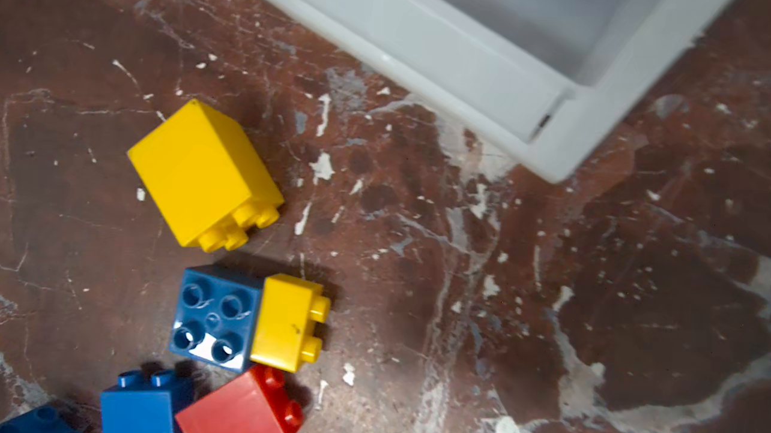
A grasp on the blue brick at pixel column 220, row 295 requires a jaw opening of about 32 mm.
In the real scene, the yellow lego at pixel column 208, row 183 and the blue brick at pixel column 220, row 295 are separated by 41 mm, point to point.
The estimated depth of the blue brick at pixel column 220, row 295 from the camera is 157 mm.
